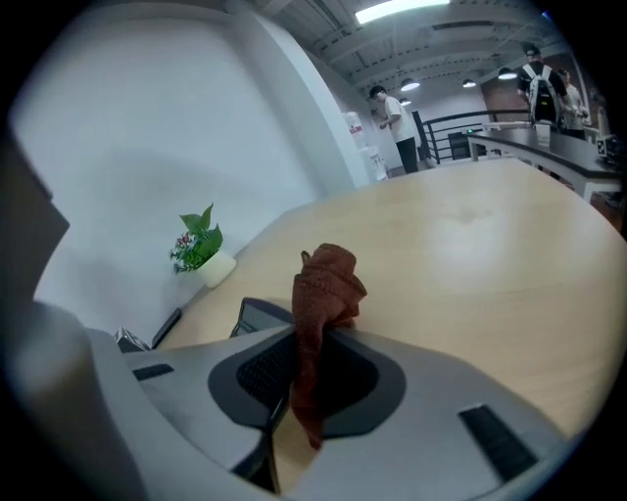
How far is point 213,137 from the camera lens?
51.1 cm

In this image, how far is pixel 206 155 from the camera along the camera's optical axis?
1.620 feet

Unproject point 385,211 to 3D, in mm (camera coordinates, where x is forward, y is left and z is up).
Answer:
(297, -158, 82)

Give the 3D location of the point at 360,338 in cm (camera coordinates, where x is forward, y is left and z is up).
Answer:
(7.7, -2.8, -5.2)

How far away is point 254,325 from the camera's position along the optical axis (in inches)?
5.93

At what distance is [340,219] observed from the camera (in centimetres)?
36.7

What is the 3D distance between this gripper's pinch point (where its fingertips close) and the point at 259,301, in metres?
0.079

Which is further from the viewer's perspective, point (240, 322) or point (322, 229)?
point (322, 229)

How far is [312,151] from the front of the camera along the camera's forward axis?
3.295 feet

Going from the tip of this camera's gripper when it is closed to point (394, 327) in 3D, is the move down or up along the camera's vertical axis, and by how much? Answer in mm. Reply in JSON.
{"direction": "down", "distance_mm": 20}

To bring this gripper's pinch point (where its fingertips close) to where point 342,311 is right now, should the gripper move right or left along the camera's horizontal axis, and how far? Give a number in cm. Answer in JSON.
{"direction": "right", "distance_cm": 2.8}

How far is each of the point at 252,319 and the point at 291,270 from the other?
0.450ft

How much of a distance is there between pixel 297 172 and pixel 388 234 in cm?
91.1

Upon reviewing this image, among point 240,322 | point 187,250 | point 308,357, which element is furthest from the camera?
point 187,250

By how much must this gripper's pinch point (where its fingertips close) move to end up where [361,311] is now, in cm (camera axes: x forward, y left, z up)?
(4.3, -6.0, -1.5)

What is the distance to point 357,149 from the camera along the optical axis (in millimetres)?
1265

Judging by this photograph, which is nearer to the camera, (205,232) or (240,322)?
(240,322)

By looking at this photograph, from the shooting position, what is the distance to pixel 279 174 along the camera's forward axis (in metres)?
0.822

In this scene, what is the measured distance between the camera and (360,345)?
0.068 metres

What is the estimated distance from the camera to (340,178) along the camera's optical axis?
1078 mm

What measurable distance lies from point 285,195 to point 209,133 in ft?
1.711

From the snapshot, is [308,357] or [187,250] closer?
[308,357]

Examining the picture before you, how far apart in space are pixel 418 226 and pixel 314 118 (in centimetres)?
110.9

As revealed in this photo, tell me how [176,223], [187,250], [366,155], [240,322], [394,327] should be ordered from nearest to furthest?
[394,327] < [240,322] < [187,250] < [176,223] < [366,155]

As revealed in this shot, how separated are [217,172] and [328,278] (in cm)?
71.2

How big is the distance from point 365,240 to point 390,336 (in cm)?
16.7

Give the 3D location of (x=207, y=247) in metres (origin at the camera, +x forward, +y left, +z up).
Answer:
(0.378, 0.310, 0.008)
